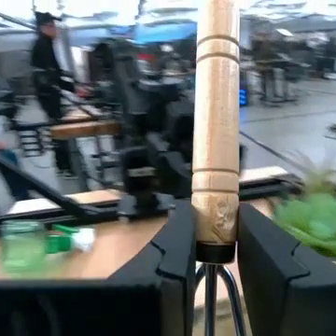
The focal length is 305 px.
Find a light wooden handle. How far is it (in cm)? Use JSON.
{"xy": [216, 112], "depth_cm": 10.5}
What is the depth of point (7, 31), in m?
3.79
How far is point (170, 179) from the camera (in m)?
0.41
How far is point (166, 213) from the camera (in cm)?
67.1
